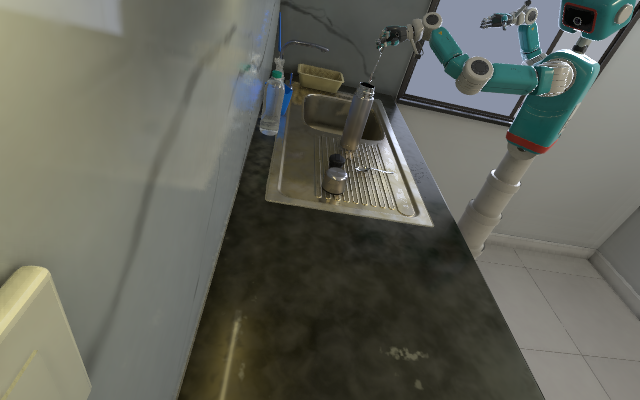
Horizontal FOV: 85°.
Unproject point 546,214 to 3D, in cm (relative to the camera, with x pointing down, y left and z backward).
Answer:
(9.5, -149.0, -228.7)

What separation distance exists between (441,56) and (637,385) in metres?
1.981

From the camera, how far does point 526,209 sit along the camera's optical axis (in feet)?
7.406

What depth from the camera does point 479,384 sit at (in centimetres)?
61.0

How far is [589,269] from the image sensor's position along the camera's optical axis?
245.0 centimetres

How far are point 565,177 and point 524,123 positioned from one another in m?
1.280

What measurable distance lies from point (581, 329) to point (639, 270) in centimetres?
65.0

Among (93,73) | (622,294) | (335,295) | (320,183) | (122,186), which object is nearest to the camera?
(93,73)

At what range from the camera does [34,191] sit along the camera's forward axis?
0.123m

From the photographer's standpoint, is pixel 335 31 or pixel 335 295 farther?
pixel 335 31

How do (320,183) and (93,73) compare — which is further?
(320,183)

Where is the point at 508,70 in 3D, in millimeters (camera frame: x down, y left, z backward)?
(-361, -526, -970)

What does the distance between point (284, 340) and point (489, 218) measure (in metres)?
1.062

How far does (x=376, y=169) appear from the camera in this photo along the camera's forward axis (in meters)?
1.122

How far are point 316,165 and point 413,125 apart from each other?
99.6cm

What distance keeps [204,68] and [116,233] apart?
206mm

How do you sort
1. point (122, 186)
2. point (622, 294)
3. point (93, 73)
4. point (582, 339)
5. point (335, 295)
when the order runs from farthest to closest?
1. point (622, 294)
2. point (582, 339)
3. point (335, 295)
4. point (122, 186)
5. point (93, 73)

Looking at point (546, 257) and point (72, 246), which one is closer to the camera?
point (72, 246)

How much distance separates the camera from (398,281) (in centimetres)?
76.3

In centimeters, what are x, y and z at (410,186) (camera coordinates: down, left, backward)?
(-4.3, -28.5, -109.6)

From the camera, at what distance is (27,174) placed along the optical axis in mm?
118

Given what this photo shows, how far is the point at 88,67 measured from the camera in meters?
0.144

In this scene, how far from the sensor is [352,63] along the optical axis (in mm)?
1673
